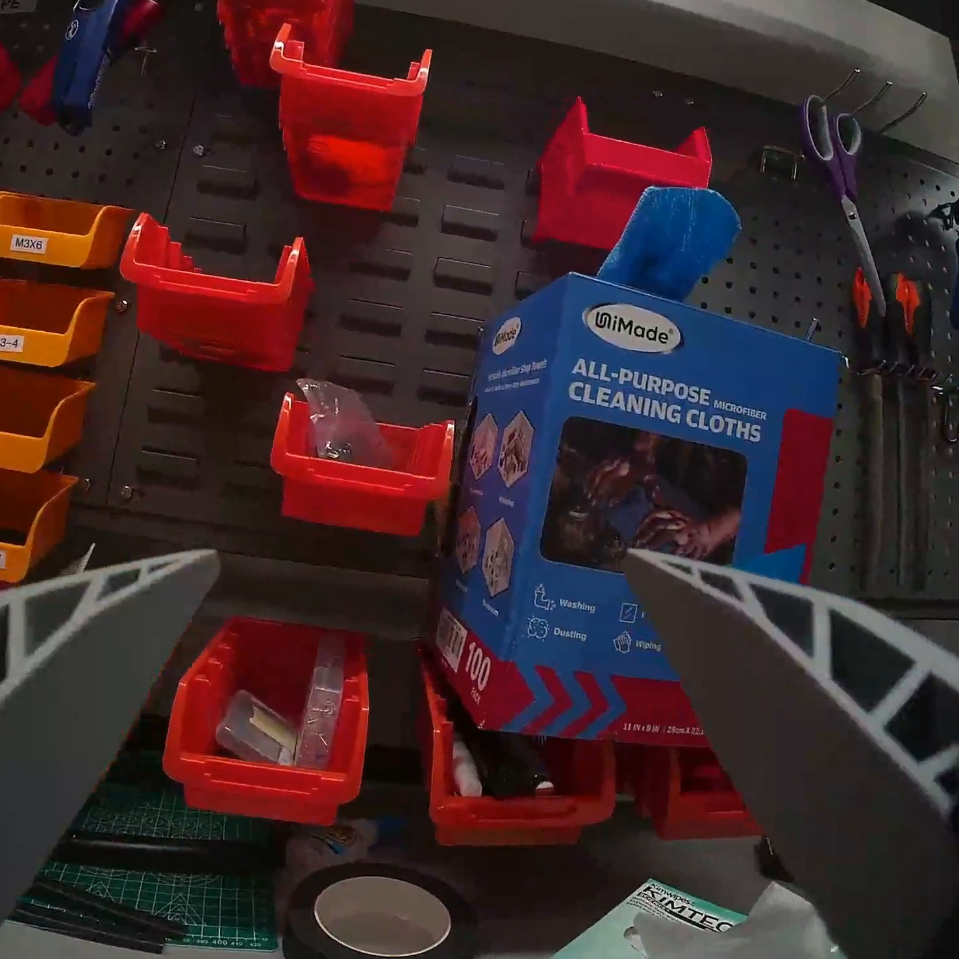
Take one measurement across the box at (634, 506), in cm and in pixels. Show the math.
True size ≈ 23.2 cm
Edges: (594, 737), (671, 301)
Size in pixels = sqrt((671 - 594)^2 + (737 - 301)^2) = 443 px
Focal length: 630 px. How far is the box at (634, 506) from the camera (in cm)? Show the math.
Depth = focal length * true size / size in pixels = 630 * 23.2 / 443 = 33.0 cm
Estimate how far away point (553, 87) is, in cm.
59.6
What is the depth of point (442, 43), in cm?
58.9
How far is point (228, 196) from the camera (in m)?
0.543
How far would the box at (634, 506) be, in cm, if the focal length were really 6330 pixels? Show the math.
Depth = focal length * true size / size in pixels = 6330 * 23.2 / 443 = 331.5 cm
